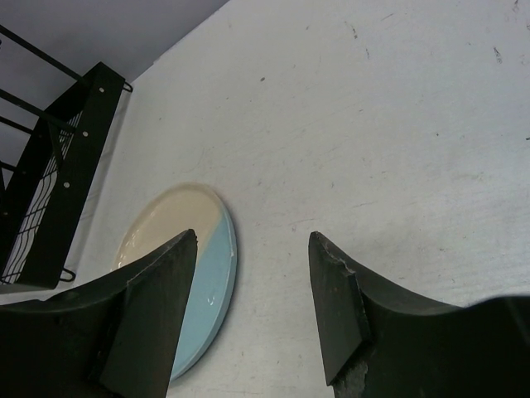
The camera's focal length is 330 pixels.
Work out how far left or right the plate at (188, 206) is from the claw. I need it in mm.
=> left by 80 millimeters
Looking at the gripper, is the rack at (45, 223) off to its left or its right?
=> left
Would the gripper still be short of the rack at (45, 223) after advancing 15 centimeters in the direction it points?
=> yep
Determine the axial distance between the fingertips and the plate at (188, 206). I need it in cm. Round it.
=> ~14 centimeters
